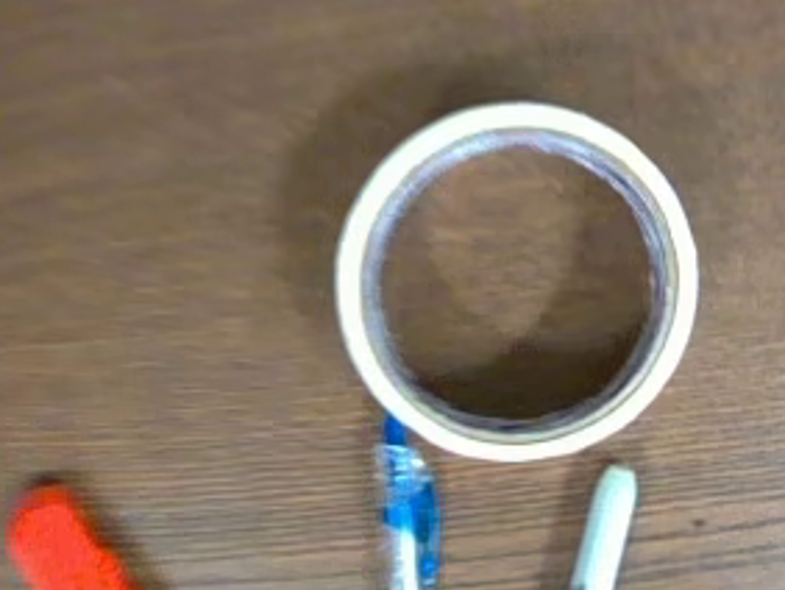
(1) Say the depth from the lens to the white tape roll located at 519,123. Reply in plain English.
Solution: Measured from the camera, the white tape roll located at 519,123 is 235 millimeters away.
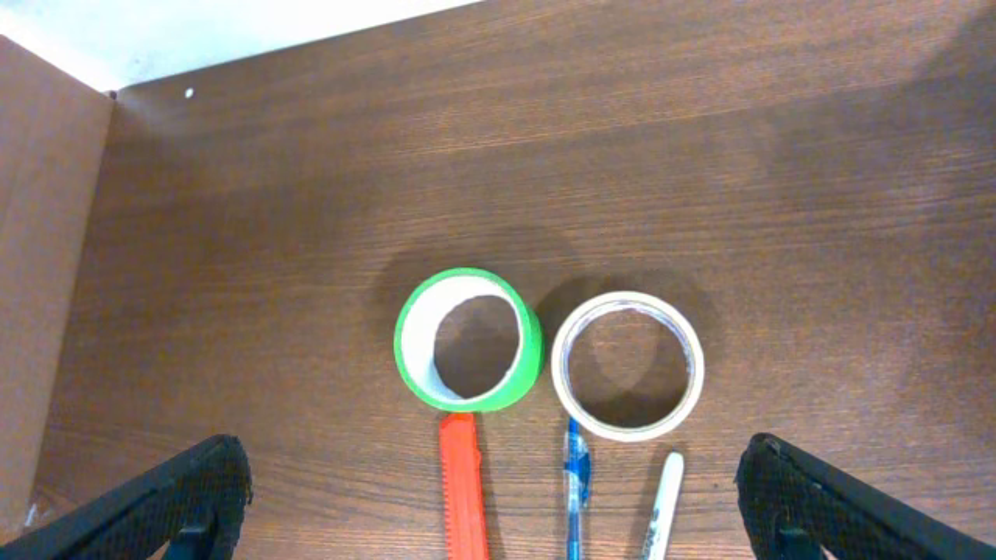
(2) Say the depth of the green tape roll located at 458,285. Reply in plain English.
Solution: Measured from the camera, the green tape roll located at 458,285 is 345 millimeters away.
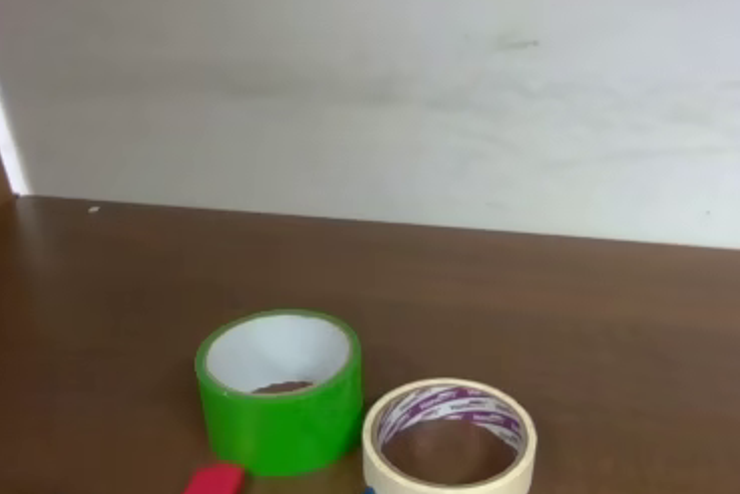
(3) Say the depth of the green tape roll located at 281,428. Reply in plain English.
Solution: Measured from the camera, the green tape roll located at 281,428 is 326 millimeters away.
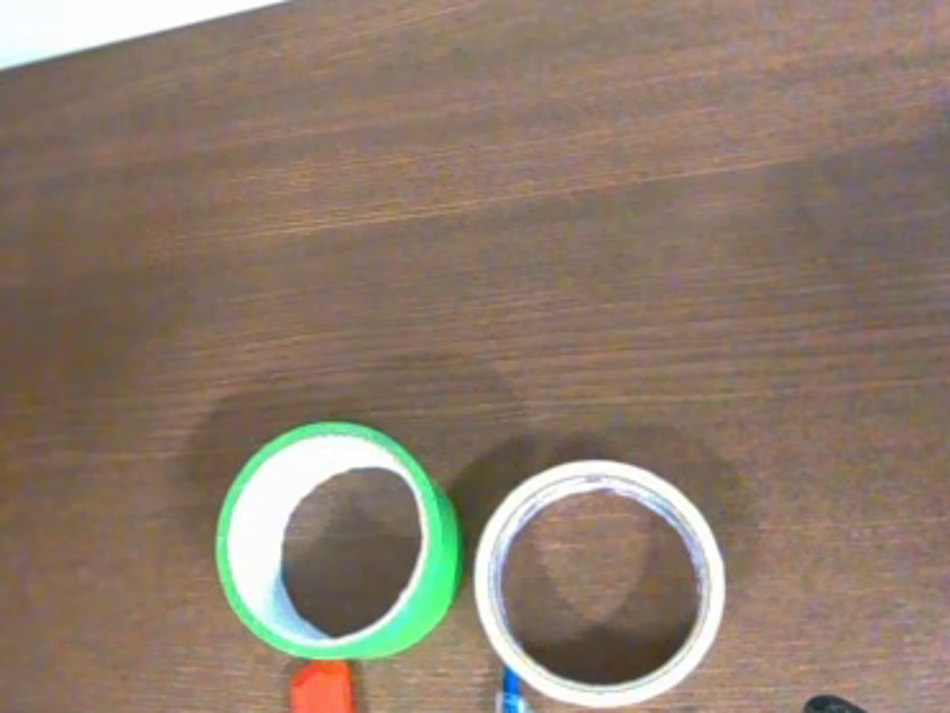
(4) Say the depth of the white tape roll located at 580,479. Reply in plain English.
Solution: Measured from the camera, the white tape roll located at 580,479 is 327 millimeters away.
